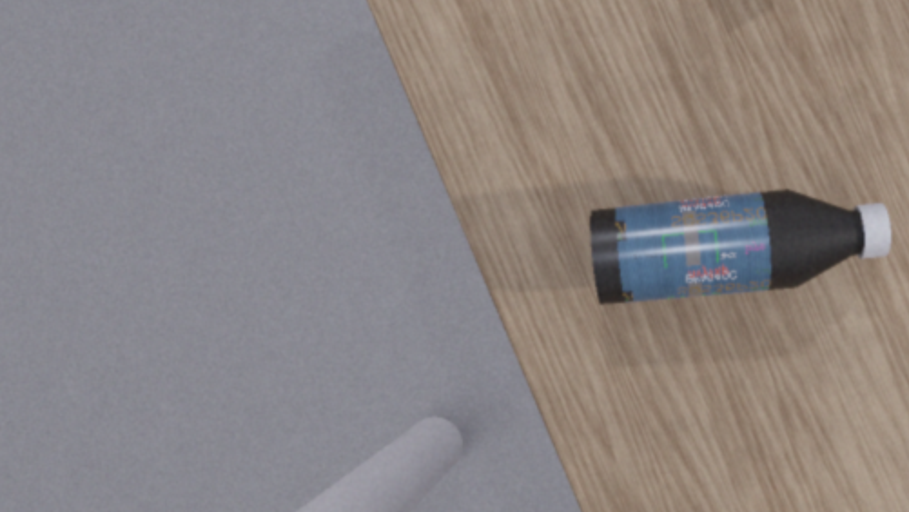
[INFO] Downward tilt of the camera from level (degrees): 75°
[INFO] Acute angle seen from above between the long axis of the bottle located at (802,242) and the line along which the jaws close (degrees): 6°
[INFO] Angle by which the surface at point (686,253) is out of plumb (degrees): 85°
